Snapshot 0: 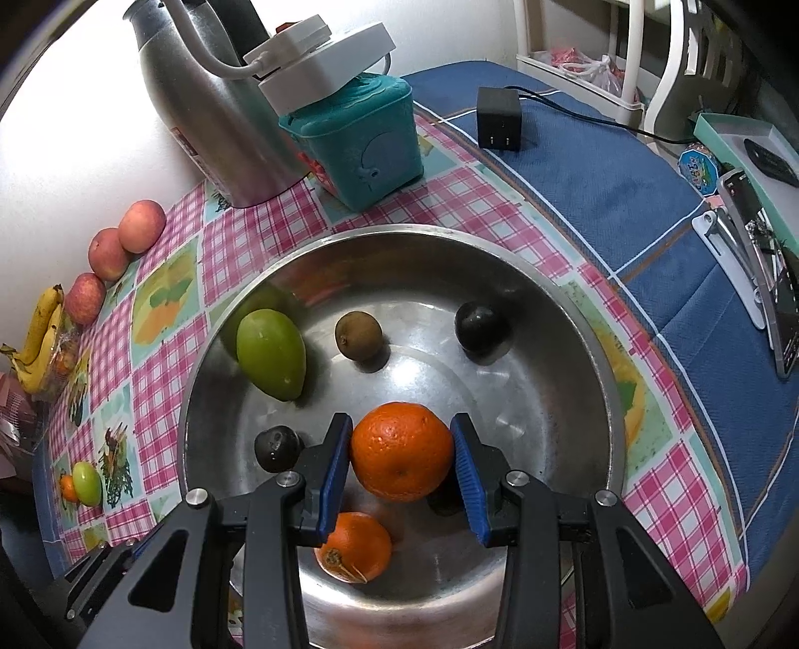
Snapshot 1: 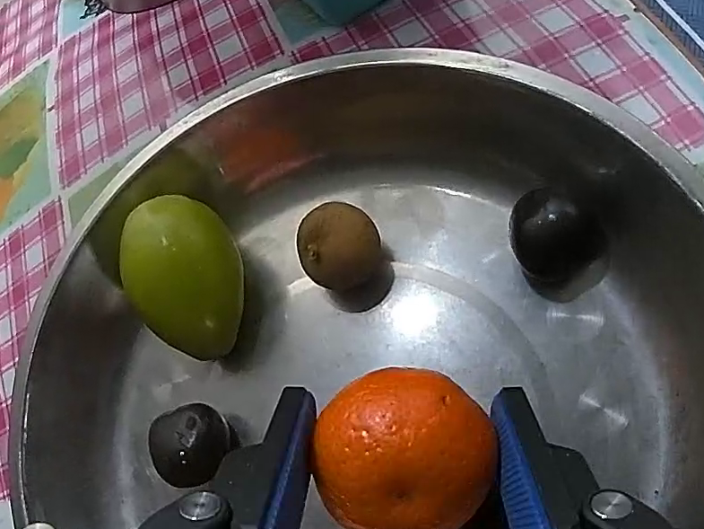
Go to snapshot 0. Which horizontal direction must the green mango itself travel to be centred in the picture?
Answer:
right
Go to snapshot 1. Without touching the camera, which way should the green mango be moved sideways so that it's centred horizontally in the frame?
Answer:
right
